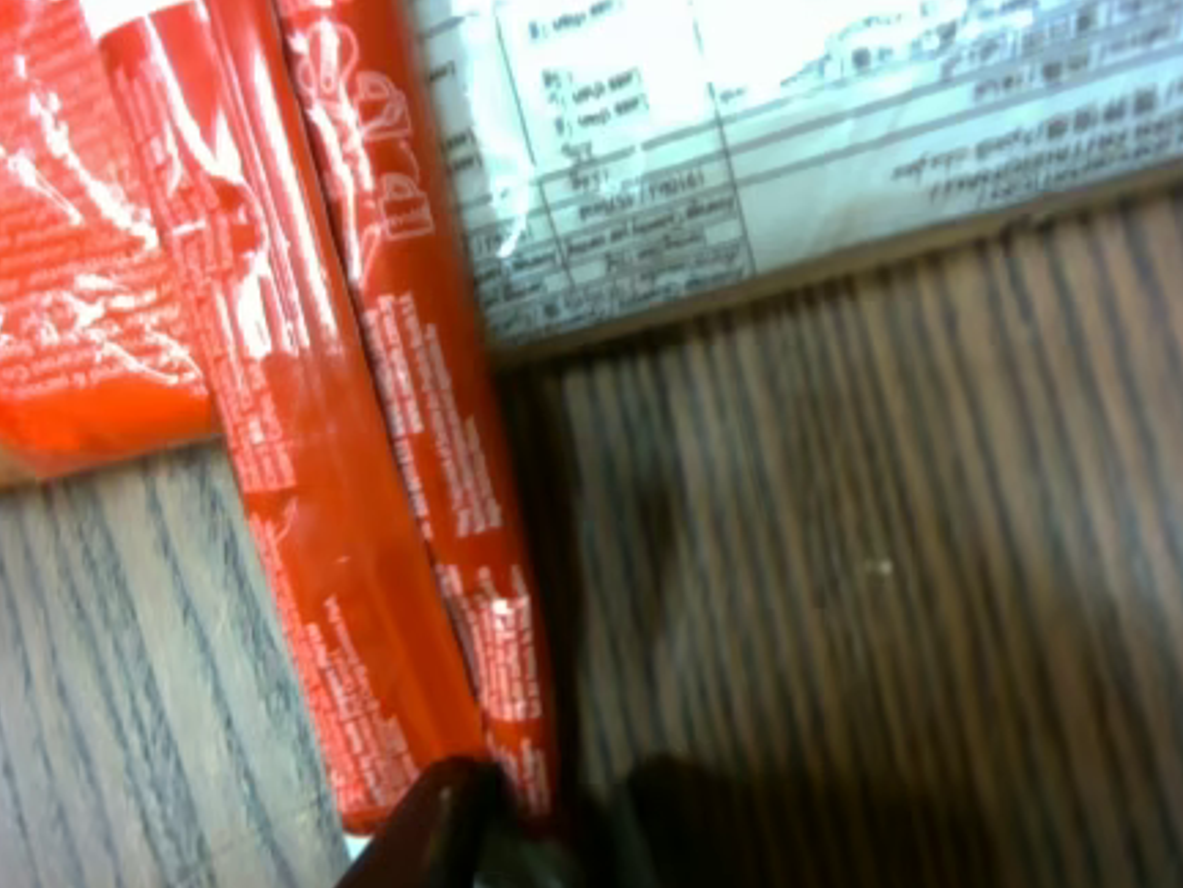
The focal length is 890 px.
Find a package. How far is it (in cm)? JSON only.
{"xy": [362, 546], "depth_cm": 8.6}
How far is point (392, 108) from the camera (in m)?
0.076
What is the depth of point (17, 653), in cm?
12.7
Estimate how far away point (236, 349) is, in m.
0.083
